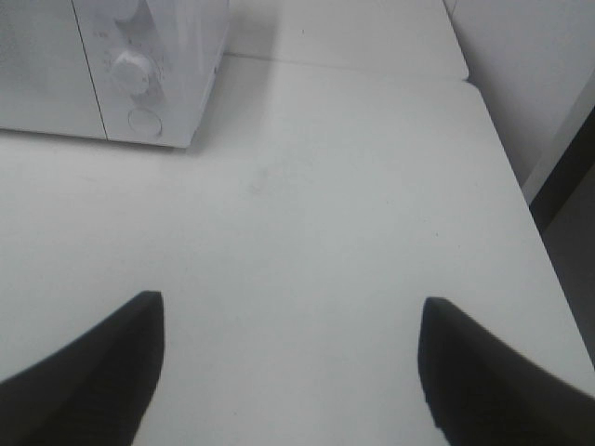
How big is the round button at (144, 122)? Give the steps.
Actual span ≈ 3.5 cm
Endpoints: (129, 122), (161, 122)
Apparent span = 161 − 129 = 32 px
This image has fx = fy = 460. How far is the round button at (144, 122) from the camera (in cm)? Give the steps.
Distance = focal length × actual span / apparent span = 460 × 3.5 / 32 = 50.3 cm
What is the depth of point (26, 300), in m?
0.401
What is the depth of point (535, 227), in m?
0.506
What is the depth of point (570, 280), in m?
1.131
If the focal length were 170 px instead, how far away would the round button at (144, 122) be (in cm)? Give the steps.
Distance = focal length × actual span / apparent span = 170 × 3.5 / 32 = 18.6 cm
